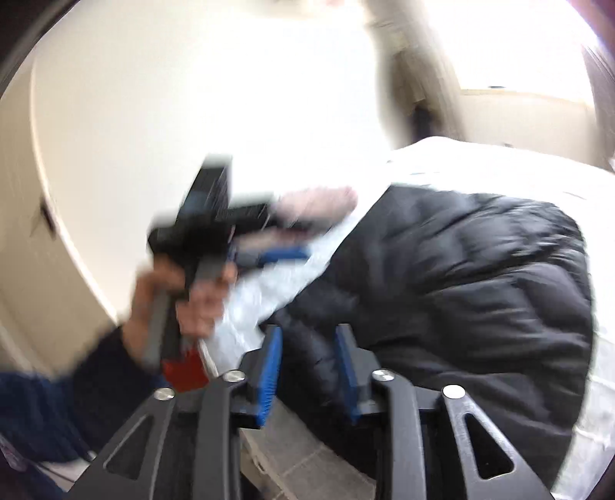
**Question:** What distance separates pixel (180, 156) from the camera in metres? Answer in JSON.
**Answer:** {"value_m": 0.879}

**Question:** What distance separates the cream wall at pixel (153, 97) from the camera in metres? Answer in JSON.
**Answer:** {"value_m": 0.679}

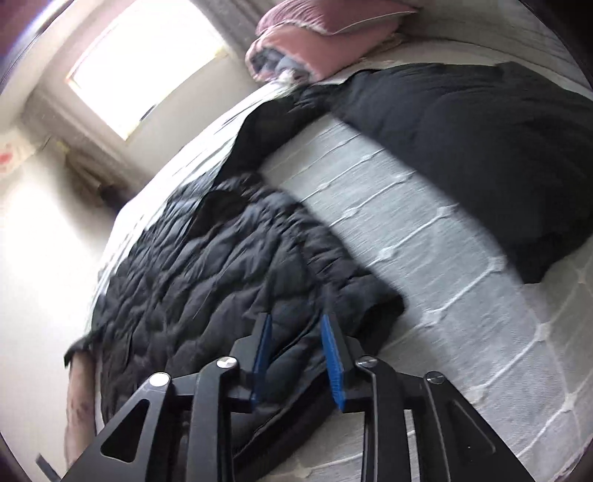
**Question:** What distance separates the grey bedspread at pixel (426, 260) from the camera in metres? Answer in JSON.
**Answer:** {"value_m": 0.168}

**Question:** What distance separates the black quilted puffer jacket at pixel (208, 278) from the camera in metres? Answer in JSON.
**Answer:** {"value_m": 0.261}

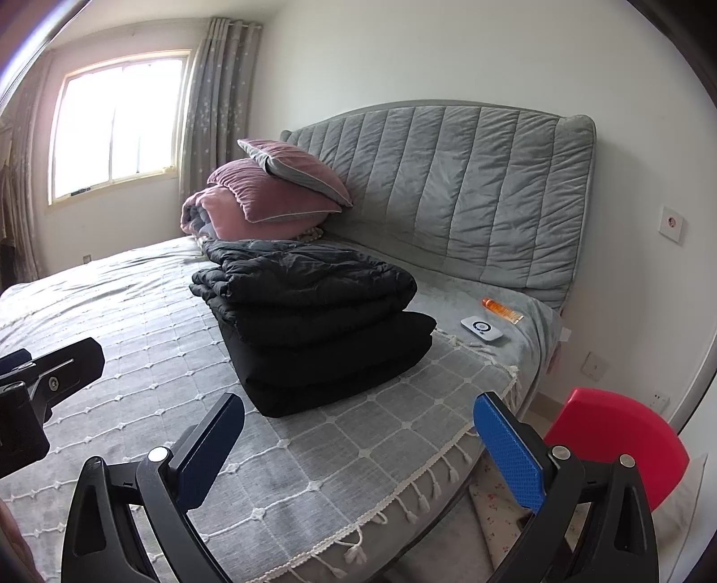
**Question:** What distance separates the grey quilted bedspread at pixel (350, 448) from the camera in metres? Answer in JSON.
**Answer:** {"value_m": 0.330}

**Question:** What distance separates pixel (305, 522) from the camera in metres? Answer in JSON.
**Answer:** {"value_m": 0.233}

